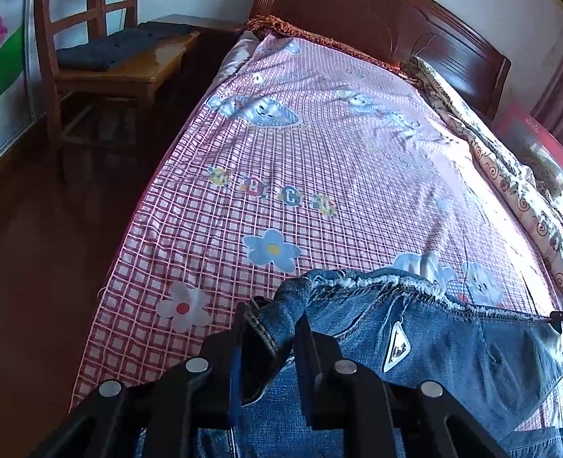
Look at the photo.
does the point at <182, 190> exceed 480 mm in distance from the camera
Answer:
No.
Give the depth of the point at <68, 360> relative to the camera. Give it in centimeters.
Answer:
It's about 51.2 cm away.
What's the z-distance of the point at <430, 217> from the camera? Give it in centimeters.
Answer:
Its depth is about 44.8 cm.
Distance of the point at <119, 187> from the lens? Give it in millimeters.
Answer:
Somewhere near 899 mm.
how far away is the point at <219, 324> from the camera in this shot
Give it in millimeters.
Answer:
The camera is 213 mm from the point at <219, 324>.
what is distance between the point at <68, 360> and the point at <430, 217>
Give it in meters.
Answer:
I'd say 0.871 m.
